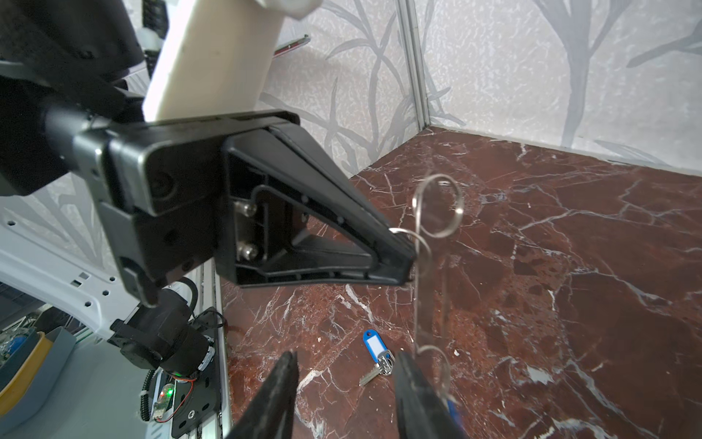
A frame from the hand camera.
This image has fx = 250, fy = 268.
**Starting at the marble and applying the offset to the key at pixel (374, 372) twice, on which side of the key at pixel (374, 372) do you land, left or right?**
Left.

**Suppose the image is cut in two down the middle and only the right piece is saved. Is the marble in the saved piece?**
Yes.

**With y measured downward from the top of the image, whose center has the lower y number, the marble or the key at pixel (374, 372)?**
The marble.

